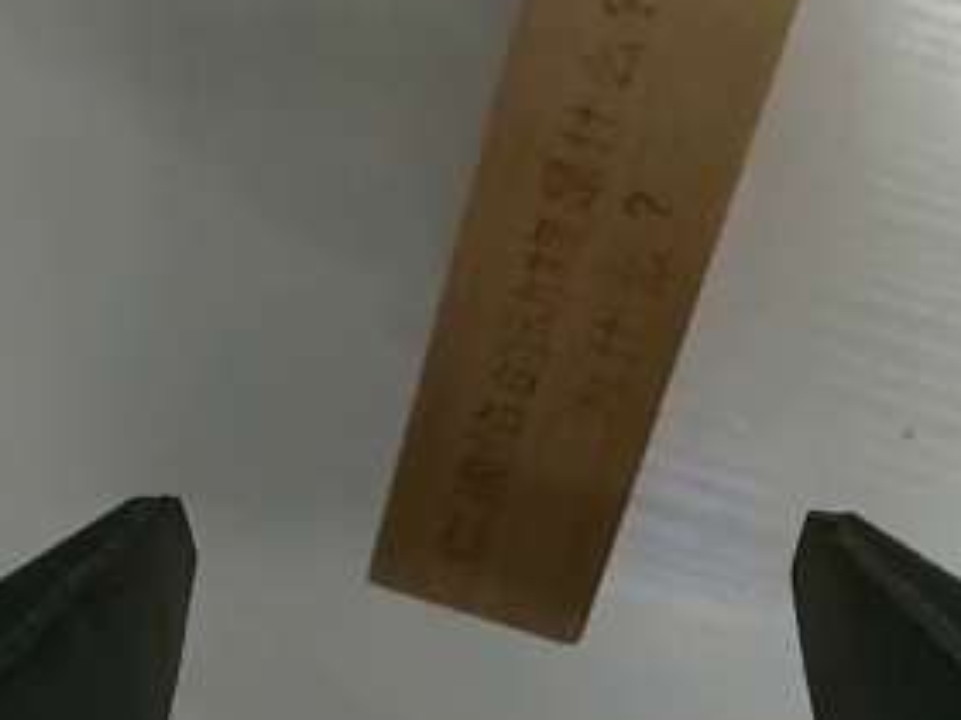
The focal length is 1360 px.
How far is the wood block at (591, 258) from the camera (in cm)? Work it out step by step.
True size ≈ 2.4 cm
Opposite edges: (464, 216), (698, 294)
Size in the image = √((698 - 464)² + (294 - 216)²) = 247 px
Depth = focal length · true size / size in the image = 1360 · 2.4 / 247 = 13.2 cm
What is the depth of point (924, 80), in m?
0.191
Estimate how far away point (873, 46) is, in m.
0.190
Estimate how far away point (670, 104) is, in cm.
12.7
